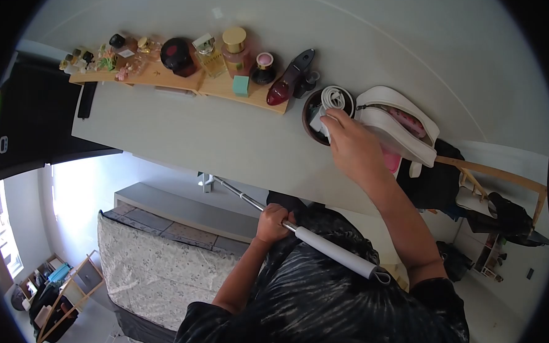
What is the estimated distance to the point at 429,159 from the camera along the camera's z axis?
31.8cm

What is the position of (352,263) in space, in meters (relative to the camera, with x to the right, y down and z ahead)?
(0.148, 0.170, 0.306)

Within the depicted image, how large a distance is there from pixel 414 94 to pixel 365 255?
1.213 feet

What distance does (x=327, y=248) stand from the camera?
0.37 m

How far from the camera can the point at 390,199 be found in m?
0.28

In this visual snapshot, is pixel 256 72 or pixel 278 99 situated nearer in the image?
pixel 256 72

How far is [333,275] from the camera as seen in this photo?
0.29m

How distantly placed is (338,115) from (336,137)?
0.05m

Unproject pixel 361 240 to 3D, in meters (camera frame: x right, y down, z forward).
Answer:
(0.211, 0.164, 0.403)

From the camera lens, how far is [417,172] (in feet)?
1.29

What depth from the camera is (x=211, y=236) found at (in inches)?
40.28

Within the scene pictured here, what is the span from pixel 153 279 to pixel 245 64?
1.14 metres

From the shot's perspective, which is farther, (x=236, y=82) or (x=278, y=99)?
(x=278, y=99)

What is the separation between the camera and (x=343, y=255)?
330 mm

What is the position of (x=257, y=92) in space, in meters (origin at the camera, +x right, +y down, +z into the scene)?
(-0.039, -0.187, 0.423)

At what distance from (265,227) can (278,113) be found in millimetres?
299

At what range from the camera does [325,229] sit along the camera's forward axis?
0.49 metres

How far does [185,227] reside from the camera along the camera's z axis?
39.55 inches

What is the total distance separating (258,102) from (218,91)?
108mm

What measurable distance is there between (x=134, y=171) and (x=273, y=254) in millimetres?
1343
